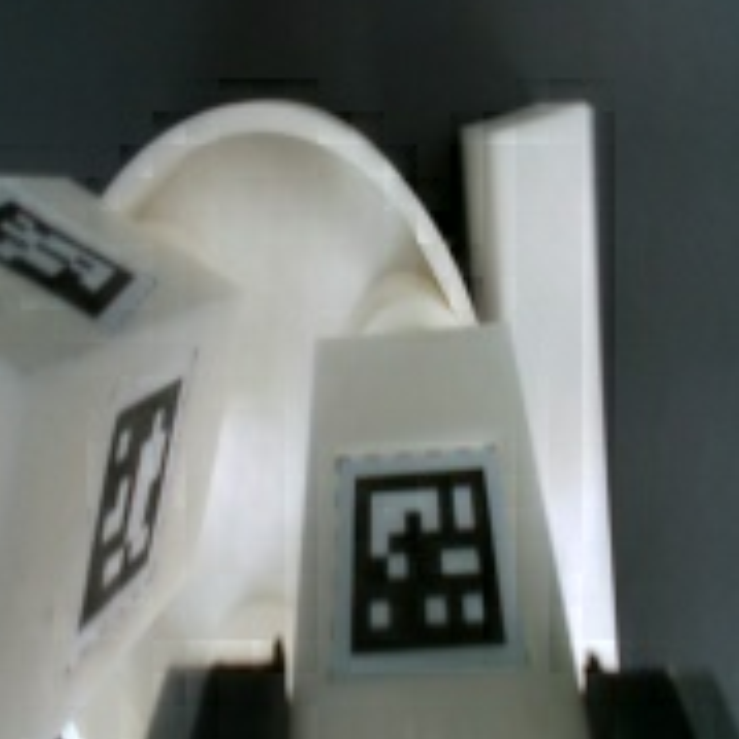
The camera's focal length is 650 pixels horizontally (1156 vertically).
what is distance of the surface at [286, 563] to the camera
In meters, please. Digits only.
0.133
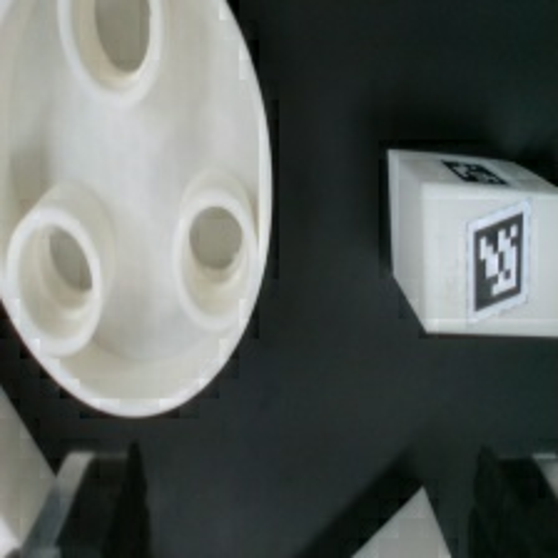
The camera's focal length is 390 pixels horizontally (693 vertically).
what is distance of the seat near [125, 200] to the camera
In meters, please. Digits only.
0.159
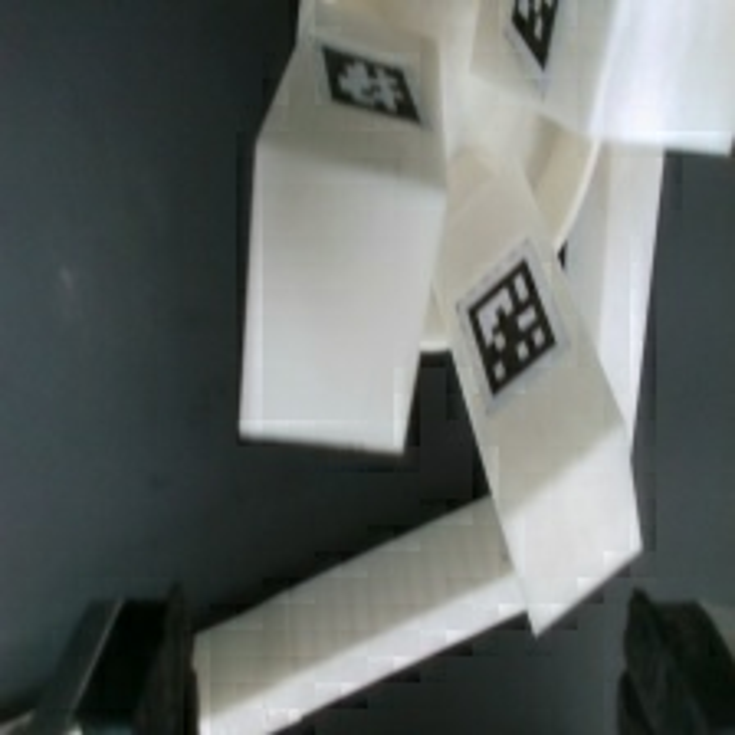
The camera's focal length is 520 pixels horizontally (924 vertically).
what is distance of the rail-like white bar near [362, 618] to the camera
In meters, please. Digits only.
0.263
